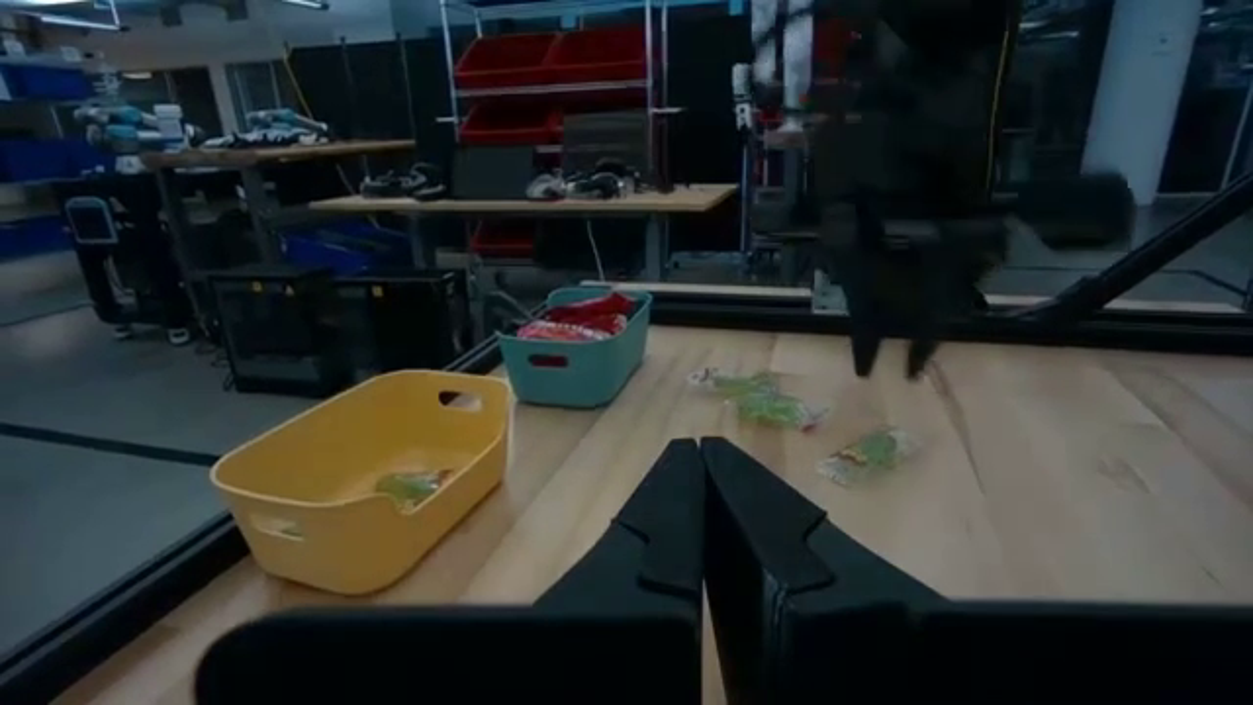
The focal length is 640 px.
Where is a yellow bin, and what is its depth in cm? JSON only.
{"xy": [333, 537], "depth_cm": 28.3}
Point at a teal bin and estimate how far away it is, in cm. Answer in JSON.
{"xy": [562, 373], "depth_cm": 48.5}
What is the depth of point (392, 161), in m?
3.655
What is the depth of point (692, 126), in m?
3.388
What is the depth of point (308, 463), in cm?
36.4
